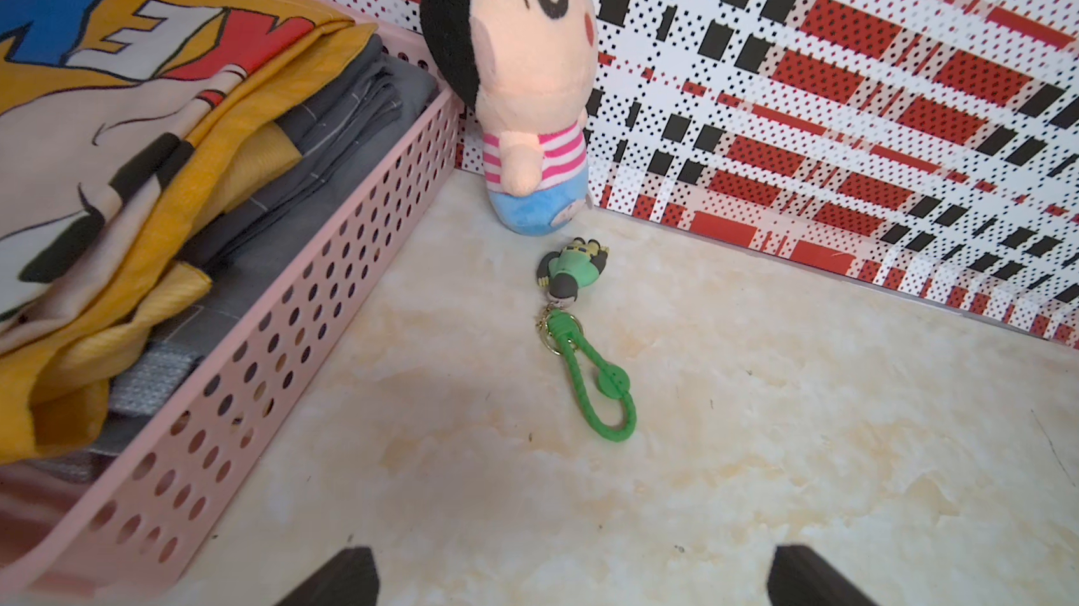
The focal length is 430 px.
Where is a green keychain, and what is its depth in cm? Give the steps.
Location: (571, 268)
Edge pixels: (565, 246), (597, 432)
Size in the image = sqrt((597 - 565)^2 + (432 - 246)^2) = 189 px
Real size ≈ 12.9 cm
Distance from the camera = focal length * real size / size in the image = 430 * 12.9 / 189 = 29.3 cm
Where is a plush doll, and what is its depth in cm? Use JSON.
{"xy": [508, 11], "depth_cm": 22.2}
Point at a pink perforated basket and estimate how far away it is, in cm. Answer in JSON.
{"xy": [168, 491], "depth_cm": 15.1}
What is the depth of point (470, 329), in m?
0.283
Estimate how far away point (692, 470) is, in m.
0.266
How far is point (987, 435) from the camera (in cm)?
35.4
